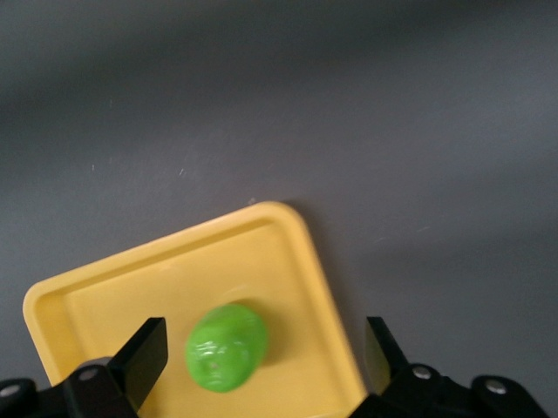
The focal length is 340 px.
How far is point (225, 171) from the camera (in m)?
0.339
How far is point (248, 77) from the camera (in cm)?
32.6
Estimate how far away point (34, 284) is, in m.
0.384
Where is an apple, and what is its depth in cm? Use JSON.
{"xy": [225, 347], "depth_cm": 28.4}
